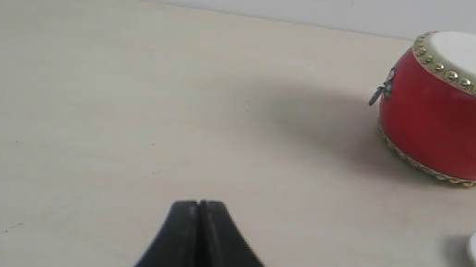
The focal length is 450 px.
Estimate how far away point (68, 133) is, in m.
0.41
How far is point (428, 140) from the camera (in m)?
0.41
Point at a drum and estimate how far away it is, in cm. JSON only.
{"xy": [444, 110], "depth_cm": 39.1}
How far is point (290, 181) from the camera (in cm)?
40.0
